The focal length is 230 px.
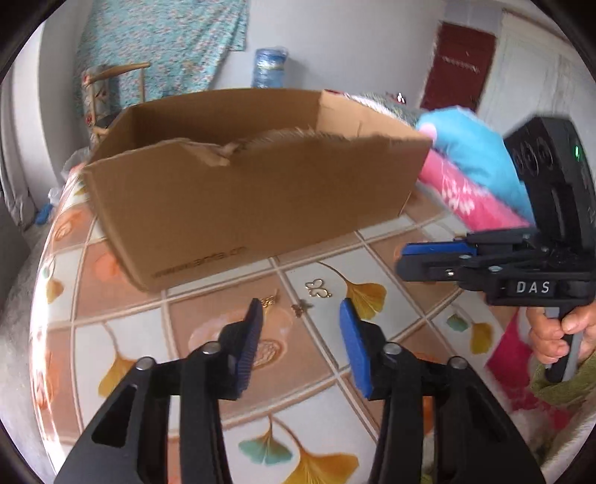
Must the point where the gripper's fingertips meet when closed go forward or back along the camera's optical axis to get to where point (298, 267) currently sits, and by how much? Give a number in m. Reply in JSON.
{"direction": "forward", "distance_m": 0.065}

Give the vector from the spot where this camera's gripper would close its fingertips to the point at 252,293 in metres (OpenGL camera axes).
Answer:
(-0.035, 0.002, -0.041)

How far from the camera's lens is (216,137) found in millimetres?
286

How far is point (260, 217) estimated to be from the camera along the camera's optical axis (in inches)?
6.20

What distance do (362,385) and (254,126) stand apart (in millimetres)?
344

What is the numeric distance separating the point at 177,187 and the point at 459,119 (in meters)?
0.576

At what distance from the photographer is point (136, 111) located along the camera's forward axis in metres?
0.195

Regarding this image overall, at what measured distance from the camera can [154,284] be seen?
14.8 cm

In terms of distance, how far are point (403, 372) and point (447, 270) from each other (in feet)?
0.303

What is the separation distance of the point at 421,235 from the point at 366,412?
21.6cm

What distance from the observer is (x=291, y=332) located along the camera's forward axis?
0.154m

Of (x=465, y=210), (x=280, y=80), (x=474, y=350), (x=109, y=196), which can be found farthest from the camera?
(x=280, y=80)

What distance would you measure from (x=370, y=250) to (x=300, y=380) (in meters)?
0.146

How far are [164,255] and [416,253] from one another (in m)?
0.174

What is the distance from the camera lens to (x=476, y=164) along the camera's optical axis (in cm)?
36.8

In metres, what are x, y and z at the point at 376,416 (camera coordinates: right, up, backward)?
(0.051, -0.109, -0.115)

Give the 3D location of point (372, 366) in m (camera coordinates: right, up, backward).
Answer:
(0.026, -0.041, -0.070)

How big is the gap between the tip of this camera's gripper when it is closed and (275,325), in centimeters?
3.5

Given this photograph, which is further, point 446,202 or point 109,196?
point 446,202

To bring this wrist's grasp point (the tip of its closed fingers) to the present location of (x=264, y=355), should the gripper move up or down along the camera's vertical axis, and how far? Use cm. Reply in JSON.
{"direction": "down", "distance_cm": 3.4}

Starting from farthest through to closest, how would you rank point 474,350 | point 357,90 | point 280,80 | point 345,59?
1. point 357,90
2. point 345,59
3. point 280,80
4. point 474,350

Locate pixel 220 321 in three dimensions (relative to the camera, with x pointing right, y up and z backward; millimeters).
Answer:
(-55, -50, -151)

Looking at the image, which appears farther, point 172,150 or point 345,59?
point 345,59

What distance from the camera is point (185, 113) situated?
0.239 metres

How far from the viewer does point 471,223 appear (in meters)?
0.326

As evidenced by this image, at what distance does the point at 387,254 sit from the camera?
0.223 m

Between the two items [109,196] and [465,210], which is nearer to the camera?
[109,196]
